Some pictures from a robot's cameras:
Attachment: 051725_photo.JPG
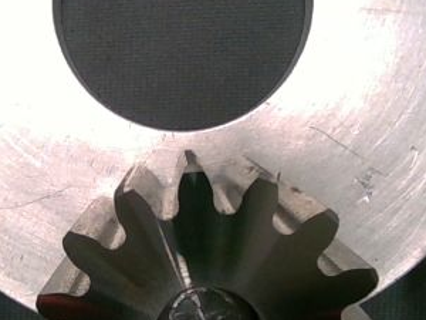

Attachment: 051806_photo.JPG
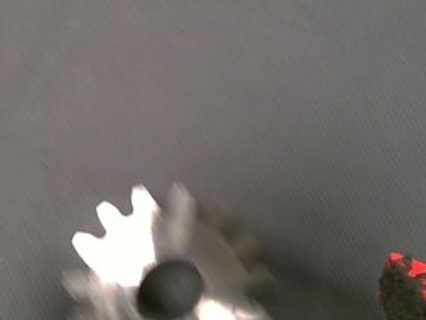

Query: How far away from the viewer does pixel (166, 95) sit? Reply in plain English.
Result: In this image, the depth of pixel (166, 95) is roughly 0.137 m.
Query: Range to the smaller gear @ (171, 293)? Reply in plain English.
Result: Looking through the camera, the smaller gear @ (171, 293) is about 0.133 m away.
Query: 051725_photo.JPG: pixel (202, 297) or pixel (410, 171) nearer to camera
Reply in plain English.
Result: From the camera's viewpoint, the closer of pixel (202, 297) and pixel (410, 171) is pixel (202, 297).
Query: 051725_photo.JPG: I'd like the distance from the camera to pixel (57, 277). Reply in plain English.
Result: The camera is separated from pixel (57, 277) by 0.084 m.
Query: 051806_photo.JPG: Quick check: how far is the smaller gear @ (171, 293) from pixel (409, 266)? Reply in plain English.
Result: distance from the smaller gear @ (171, 293) to pixel (409, 266) is roughly 0.058 m
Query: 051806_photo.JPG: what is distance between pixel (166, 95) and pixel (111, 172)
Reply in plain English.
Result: The distance separating pixel (166, 95) and pixel (111, 172) is roughly 0.024 m.
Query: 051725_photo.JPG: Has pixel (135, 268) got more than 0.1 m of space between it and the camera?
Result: No
